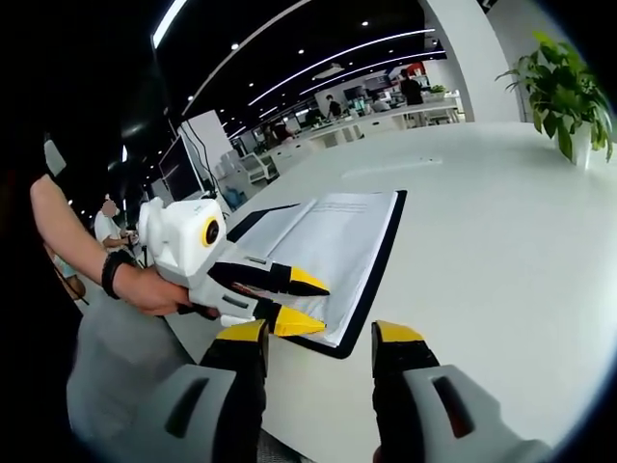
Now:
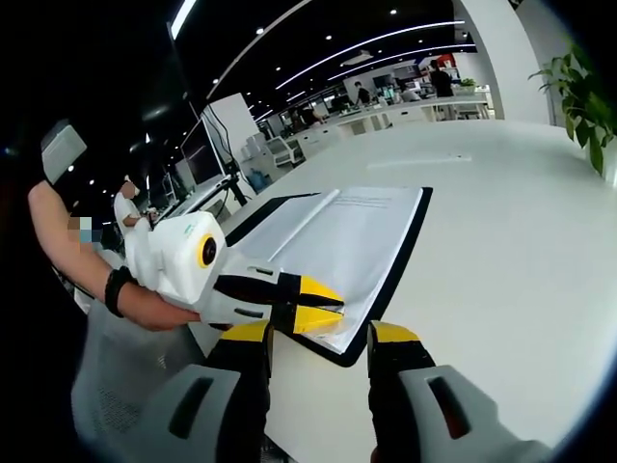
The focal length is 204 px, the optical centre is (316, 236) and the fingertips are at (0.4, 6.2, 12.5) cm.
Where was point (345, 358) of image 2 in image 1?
[340, 350]
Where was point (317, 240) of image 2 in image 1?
[300, 246]
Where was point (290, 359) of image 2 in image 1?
[285, 358]
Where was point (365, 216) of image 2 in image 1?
[344, 221]
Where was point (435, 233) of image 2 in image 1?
[413, 232]
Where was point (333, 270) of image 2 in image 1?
[318, 271]
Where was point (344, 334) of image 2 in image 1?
[336, 327]
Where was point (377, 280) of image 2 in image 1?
[360, 278]
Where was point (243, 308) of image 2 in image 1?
[231, 296]
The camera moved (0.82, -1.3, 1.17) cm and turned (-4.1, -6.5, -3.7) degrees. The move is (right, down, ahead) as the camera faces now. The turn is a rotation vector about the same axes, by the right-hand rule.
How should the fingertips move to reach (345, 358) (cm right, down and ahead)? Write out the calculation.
Match in image 1: (340, 350)
Lens distortion: too large to triangulate
Estimated depth ≈ 15.4 cm
Right of the camera ≈ 2.5 cm
Down from the camera ≈ 10.7 cm
From the fingertips = (right, down, depth) − fingertips = (2.5, 10.7, 15.4) − (0.4, 6.2, 12.5) = (2.1, 4.5, 2.9) cm
Would the fingertips close on that exact spot? no
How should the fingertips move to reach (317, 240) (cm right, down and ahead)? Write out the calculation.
Match in image 1: (300, 246)
Lens distortion: small
Corrected for the turn = (300, 246) rotated by (4.1, 6.5, 3.7) degrees = (323, 231)
Shift in y = 231 − 240 = -9 px, too small to triangulate
Estimated depth ≈ 31.0 cm
Right of the camera = (x − centre x) × depth / focal length = (317 − 316) × 31.0 / 204 = 0.2 cm
Down from the camera = (y − centre y) × depth / focal length = (240 − 236) × 31.0 / 204 = 0.6 cm
From the fingertips = (right, down, depth) − fingertips = (0.2, 0.6, 31.0) − (0.4, 6.2, 12.5) = (-0.2, -5.6, 18.5) cm
Would the fingertips close on that exact spot? no
